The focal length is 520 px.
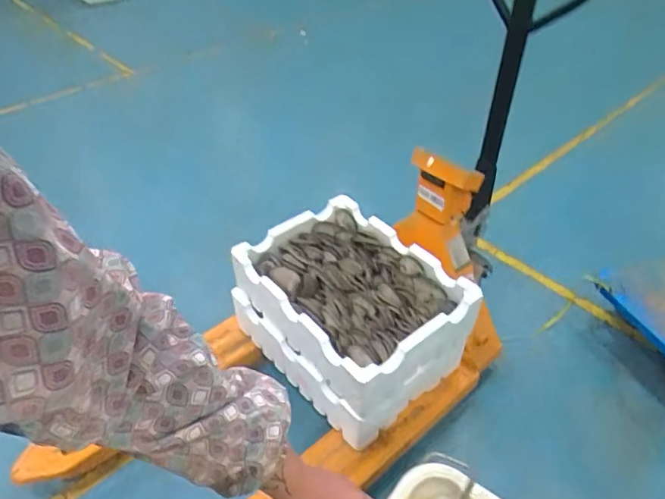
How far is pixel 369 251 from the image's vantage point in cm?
153.1

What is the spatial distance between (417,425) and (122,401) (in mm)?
1122

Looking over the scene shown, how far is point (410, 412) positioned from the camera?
1402 mm

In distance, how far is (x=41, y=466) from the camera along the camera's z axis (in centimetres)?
134.0

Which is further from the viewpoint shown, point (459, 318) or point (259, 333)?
point (259, 333)

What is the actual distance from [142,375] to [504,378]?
1.458m

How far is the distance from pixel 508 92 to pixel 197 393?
1.049 meters

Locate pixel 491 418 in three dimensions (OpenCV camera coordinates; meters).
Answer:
(0.485, 0.512, 1.565)

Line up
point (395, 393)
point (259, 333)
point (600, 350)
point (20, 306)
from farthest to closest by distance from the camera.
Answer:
point (600, 350) → point (259, 333) → point (395, 393) → point (20, 306)

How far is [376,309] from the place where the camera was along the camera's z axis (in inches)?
53.44

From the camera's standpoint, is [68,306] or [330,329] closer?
[68,306]

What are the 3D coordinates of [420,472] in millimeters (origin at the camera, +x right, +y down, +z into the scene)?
(152, 384, 886)

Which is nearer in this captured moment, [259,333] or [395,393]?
[395,393]

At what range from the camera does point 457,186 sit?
4.563 feet

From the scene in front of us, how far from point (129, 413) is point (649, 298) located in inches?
66.00

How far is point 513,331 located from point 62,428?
1607 mm

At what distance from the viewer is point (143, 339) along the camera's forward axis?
1.253 feet

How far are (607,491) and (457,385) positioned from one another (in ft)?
1.714

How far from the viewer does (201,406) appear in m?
0.421

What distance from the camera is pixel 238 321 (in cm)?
162.0

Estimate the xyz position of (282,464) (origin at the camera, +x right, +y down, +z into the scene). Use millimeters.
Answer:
(-48, 206, 495)

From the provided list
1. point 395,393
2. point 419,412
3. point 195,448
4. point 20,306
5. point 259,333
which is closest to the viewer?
point 20,306

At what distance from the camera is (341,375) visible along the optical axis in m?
1.223
